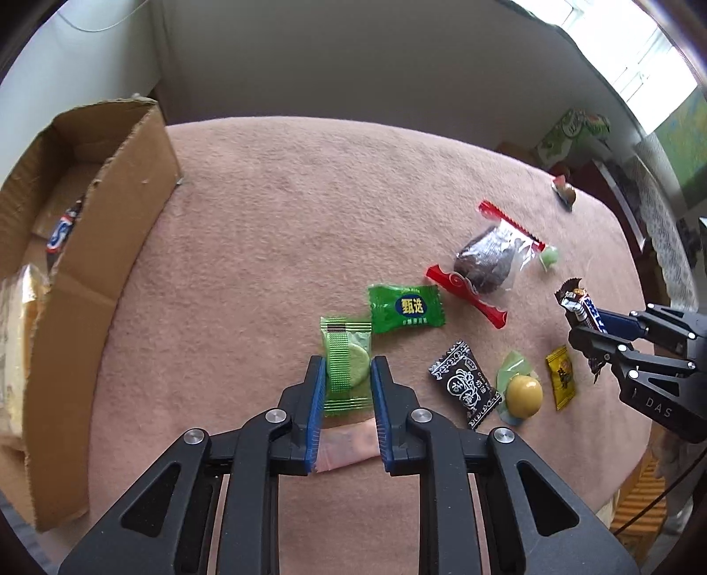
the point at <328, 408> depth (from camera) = 0.116 metres
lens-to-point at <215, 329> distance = 0.123 metres
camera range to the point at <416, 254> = 0.157 metres
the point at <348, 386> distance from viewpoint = 0.117 metres
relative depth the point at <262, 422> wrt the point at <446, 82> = -0.393 metres
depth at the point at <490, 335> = 0.151 metres
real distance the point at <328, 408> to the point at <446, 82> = 0.692 metres
